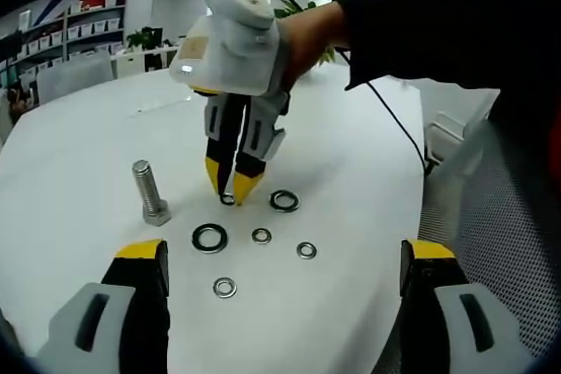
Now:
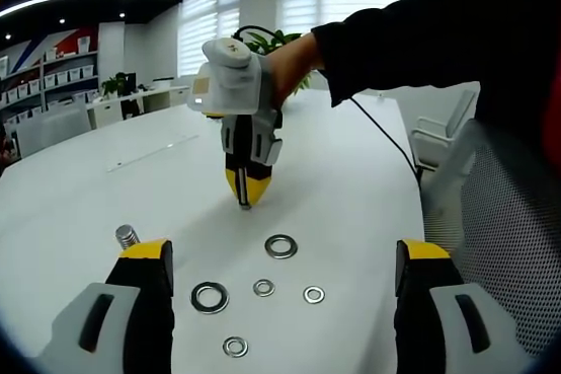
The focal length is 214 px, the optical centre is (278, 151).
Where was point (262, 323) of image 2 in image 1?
[248, 272]
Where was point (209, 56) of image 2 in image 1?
moved
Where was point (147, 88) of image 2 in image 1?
[172, 44]
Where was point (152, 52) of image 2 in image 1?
[181, 9]
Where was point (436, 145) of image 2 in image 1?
[450, 142]
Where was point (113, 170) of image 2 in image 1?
[131, 118]
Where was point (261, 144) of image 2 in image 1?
moved
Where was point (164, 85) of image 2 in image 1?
hidden
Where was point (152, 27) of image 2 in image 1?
out of view
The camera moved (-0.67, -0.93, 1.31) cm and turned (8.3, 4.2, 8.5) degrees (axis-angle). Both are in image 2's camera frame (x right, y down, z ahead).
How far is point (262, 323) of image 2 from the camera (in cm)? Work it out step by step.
Match in image 1: (248, 272)
Lens distortion: too large to triangulate
Depth by eye ≈ 13.3 cm
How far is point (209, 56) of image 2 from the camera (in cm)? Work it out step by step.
Match in image 1: it moved, so can't triangulate
Depth by eye ≈ 16.7 cm
